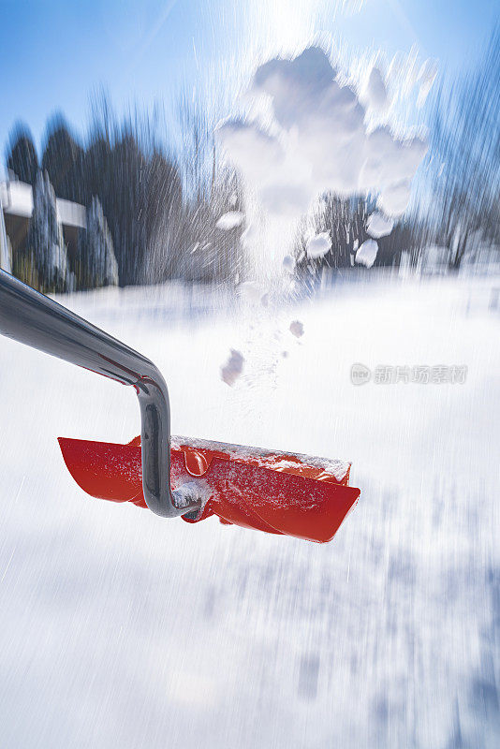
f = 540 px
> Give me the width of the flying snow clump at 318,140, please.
49.1 cm.
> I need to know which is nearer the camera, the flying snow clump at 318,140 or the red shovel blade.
The red shovel blade.
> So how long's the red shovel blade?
45.4 cm.
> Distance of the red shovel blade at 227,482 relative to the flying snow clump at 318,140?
95.9 cm.
